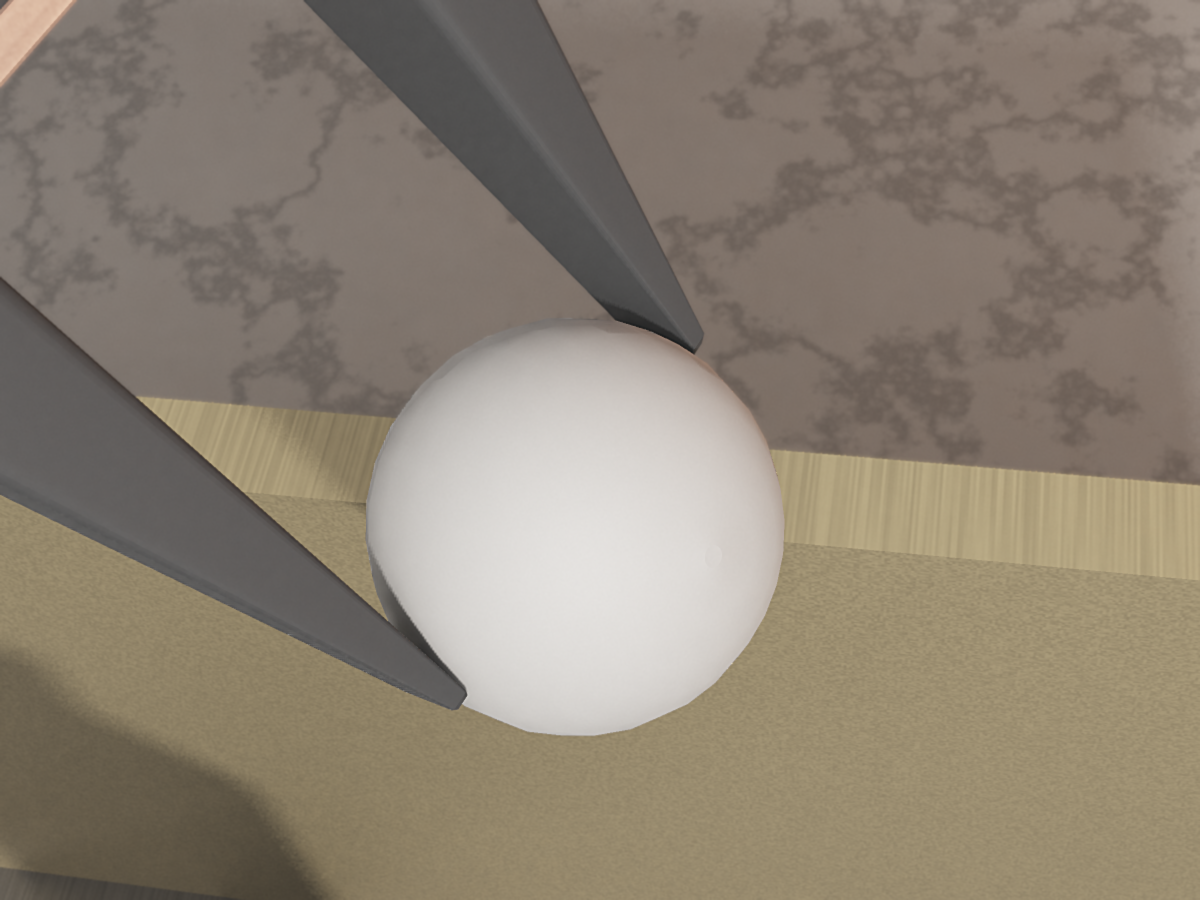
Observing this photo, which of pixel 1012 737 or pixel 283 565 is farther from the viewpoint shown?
pixel 1012 737

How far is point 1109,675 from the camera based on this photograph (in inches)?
13.69

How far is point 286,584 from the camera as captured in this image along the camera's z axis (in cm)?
24.0

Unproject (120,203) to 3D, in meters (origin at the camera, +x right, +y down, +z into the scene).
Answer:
(-0.469, -0.241, 1.728)

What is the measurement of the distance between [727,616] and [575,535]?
2.9 centimetres

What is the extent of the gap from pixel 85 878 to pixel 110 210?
1.241 m

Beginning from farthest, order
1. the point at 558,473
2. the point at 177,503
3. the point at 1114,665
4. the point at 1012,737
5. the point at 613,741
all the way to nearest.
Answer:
the point at 613,741
the point at 1012,737
the point at 1114,665
the point at 558,473
the point at 177,503

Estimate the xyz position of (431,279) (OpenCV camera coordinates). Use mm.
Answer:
(-156, -158, 1636)

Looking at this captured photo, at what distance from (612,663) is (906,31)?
1.590 meters

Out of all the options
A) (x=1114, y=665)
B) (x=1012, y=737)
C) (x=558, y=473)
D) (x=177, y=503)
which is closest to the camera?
(x=177, y=503)

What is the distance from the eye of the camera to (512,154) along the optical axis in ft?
0.864

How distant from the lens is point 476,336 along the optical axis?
159.4 centimetres

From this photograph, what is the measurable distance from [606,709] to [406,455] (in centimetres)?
4.8

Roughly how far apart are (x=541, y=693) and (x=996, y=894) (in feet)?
0.786

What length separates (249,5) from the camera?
1.868 m

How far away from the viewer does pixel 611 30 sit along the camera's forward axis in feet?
5.887

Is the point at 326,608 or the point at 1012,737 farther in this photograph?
the point at 1012,737

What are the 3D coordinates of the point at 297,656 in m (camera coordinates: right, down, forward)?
(-0.069, 0.047, 0.404)

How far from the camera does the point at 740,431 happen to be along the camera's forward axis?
26.8 cm

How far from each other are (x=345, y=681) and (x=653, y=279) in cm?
17.1

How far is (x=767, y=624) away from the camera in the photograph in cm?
35.3

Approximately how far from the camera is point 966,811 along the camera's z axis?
1.364ft
